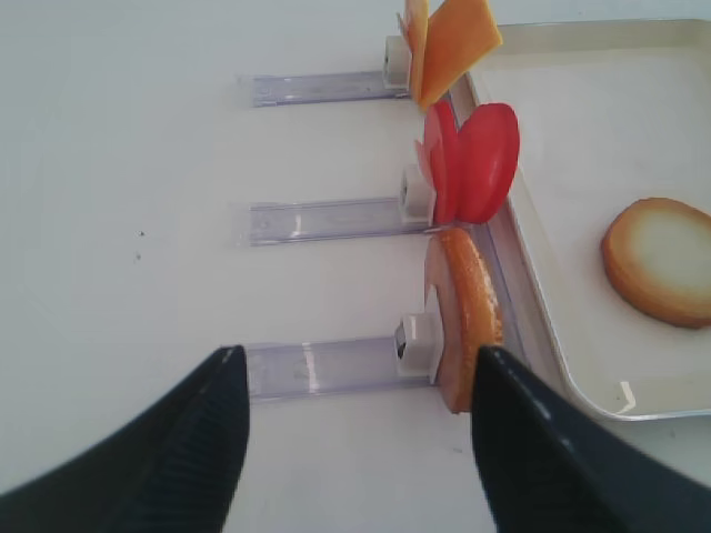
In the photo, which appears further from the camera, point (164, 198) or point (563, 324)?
point (164, 198)

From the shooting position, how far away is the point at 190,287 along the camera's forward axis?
1.200 feet

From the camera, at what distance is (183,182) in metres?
0.42

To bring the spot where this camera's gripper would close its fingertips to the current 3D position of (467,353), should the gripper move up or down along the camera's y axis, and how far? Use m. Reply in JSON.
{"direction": "down", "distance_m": 0.023}

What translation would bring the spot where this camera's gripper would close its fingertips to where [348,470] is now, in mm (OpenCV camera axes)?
(-6, 97, 178)

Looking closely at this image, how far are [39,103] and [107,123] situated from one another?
0.07 meters

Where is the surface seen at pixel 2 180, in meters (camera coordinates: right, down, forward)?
(-0.269, -0.047, 0.417)

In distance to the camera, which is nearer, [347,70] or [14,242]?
[14,242]

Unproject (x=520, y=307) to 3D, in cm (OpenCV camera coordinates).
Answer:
(10.6, 4.2, 35.4)

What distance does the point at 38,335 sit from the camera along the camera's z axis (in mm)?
345

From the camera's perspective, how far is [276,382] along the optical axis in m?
0.33

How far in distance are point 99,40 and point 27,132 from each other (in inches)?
4.99

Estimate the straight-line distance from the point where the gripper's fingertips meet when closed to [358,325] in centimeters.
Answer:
23.0

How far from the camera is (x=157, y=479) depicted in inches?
2.76

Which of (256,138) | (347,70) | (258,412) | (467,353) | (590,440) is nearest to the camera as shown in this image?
(590,440)

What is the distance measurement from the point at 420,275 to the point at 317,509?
0.16 meters

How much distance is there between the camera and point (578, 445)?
7.8 centimetres

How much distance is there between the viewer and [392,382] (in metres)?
0.33

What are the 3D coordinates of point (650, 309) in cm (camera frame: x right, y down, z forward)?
(18.7, 4.3, 35.0)

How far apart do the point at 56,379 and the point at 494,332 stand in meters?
0.26

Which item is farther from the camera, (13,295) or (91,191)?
(91,191)

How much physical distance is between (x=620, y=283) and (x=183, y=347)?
284 millimetres

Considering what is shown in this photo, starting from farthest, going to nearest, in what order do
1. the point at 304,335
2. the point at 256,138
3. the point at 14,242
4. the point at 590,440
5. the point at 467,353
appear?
the point at 256,138 > the point at 14,242 > the point at 304,335 > the point at 467,353 > the point at 590,440

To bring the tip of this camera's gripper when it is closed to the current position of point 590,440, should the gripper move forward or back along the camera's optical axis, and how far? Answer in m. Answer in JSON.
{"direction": "back", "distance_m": 0.041}

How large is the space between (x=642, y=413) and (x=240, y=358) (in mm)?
267

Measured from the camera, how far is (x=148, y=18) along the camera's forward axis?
1.769 ft

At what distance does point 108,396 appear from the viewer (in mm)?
322
